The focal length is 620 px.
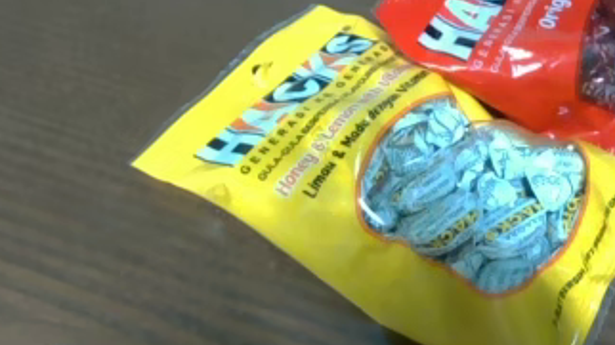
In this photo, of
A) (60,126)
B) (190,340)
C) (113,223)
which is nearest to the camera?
(190,340)

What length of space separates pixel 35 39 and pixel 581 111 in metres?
0.220

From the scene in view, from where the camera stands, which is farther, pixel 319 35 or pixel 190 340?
pixel 319 35

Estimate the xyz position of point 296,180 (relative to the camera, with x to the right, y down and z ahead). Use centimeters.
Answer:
(-0.3, 0.2, 20.3)

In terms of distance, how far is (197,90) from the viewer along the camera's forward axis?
25.4 cm

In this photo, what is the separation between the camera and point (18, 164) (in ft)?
0.753

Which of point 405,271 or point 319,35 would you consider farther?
point 319,35

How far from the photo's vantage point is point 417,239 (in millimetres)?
188

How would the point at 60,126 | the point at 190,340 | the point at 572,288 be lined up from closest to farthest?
the point at 572,288, the point at 190,340, the point at 60,126

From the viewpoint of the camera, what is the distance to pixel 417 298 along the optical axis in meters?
0.191

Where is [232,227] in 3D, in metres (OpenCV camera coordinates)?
(-0.026, 0.019, 0.221)

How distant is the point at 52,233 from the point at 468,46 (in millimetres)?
162

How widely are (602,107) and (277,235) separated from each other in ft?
0.440

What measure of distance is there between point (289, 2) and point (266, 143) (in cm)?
10.0

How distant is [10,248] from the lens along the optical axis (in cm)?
21.2

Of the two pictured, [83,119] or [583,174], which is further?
[83,119]

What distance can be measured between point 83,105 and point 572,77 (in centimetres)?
18.7

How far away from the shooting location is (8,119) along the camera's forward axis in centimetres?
23.9

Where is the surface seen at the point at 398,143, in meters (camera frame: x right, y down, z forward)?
(0.029, -0.009, 0.198)

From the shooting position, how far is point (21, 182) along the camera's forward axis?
22.6 centimetres

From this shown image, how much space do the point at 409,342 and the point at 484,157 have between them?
2.59 inches

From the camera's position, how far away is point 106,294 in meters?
0.206

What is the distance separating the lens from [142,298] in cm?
20.6
